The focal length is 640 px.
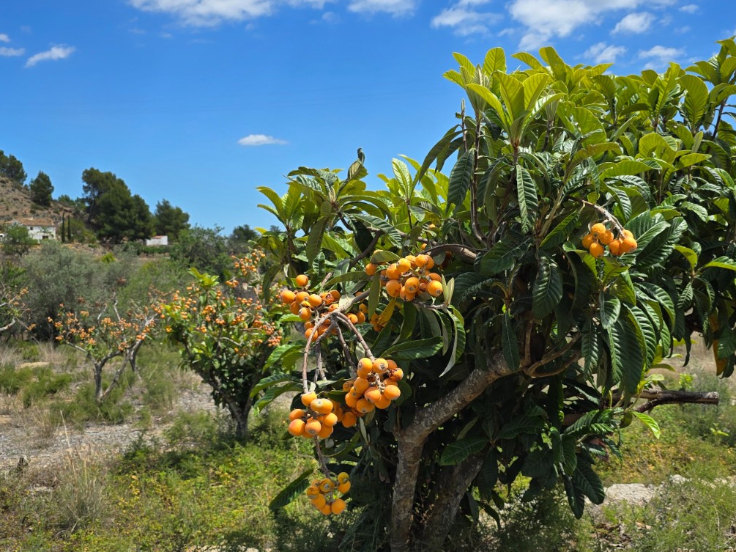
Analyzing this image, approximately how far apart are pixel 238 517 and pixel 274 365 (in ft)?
8.38

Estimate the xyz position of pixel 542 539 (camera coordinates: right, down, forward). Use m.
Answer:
(0.72, 1.08, 2.57)

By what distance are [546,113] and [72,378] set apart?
1022 centimetres

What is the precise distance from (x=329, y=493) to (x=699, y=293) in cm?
130

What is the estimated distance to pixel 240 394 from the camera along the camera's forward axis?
22.1 ft

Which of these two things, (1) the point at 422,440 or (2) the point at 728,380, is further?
(2) the point at 728,380

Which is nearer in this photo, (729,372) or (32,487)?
(729,372)

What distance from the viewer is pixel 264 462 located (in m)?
5.70

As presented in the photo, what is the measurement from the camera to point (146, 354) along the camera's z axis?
12220mm

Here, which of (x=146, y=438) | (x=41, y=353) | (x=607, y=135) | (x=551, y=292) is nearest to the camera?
(x=551, y=292)

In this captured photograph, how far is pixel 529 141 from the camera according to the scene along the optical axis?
70.9 inches

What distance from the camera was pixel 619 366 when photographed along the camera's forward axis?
4.94 feet

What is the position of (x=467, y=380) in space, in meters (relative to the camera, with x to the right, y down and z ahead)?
(0.30, 0.31, 1.91)

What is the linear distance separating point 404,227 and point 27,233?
2678 centimetres

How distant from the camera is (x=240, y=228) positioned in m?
28.1

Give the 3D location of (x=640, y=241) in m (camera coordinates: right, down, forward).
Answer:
(0.70, -0.09, 1.60)

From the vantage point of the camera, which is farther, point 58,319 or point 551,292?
point 58,319

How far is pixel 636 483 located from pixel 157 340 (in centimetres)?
1028

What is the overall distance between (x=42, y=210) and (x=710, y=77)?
178ft

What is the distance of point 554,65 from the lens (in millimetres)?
2071

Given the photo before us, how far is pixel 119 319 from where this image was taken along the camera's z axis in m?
8.56

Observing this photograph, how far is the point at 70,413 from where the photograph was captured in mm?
8303

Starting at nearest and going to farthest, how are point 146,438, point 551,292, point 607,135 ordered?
point 551,292 → point 607,135 → point 146,438
